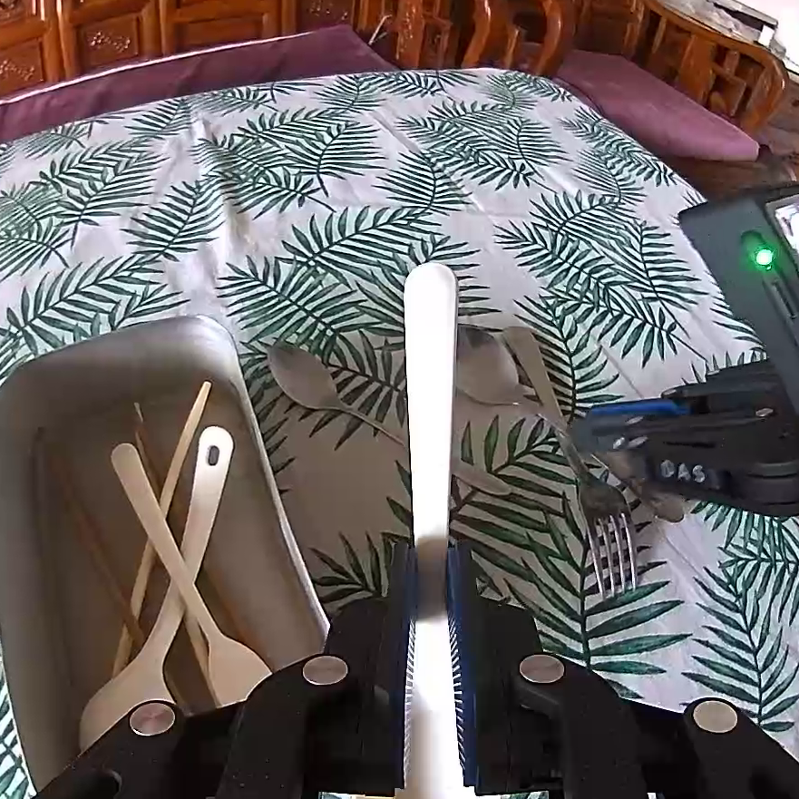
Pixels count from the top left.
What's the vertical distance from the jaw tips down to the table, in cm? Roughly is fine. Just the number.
11
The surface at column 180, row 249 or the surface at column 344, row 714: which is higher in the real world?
surface at column 344, row 714
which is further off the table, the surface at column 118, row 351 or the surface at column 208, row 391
surface at column 118, row 351
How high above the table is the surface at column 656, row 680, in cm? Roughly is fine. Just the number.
0
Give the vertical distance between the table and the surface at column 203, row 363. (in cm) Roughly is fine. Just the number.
3
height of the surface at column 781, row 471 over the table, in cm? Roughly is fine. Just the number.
13
